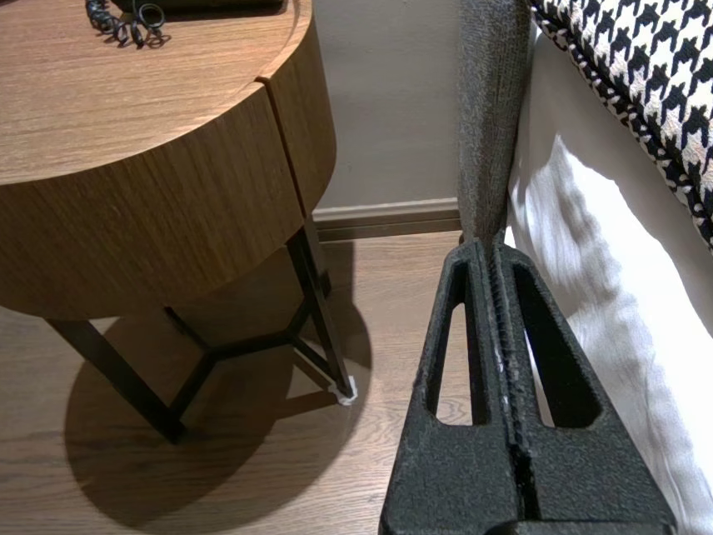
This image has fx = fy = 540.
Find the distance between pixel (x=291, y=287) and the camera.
1071 millimeters

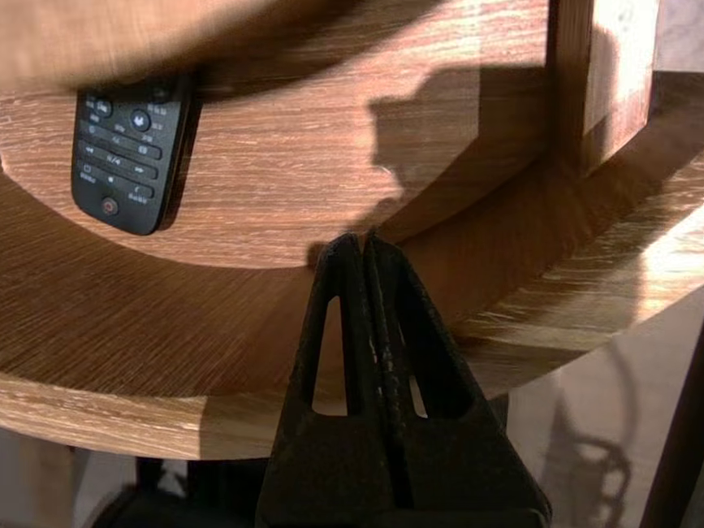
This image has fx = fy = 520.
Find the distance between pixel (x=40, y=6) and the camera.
108 millimeters

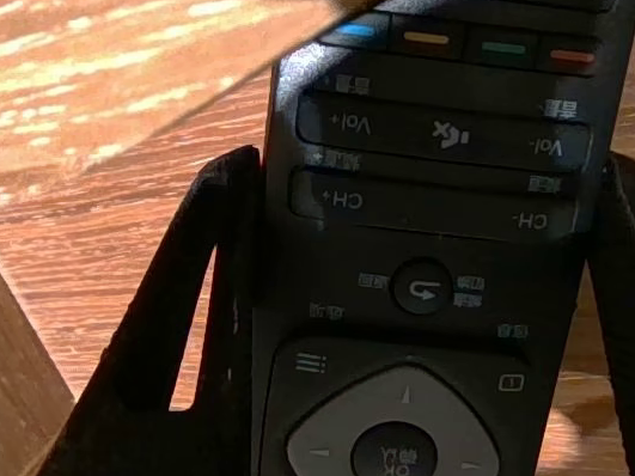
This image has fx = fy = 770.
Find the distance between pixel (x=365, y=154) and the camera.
95 millimeters

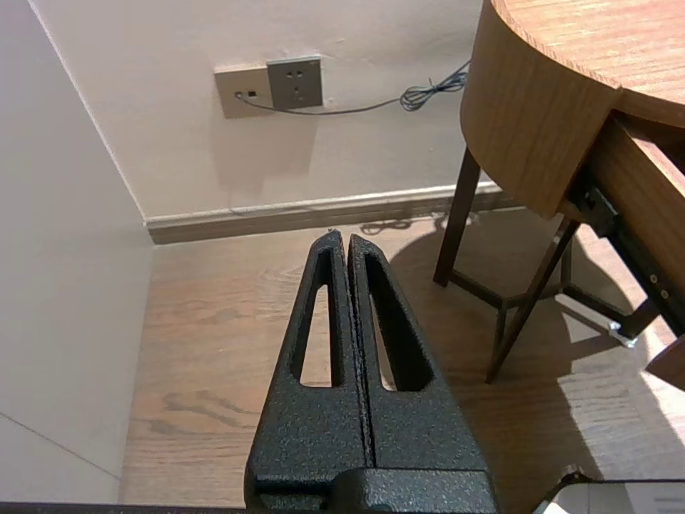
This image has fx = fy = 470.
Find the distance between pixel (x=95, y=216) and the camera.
765 millimeters

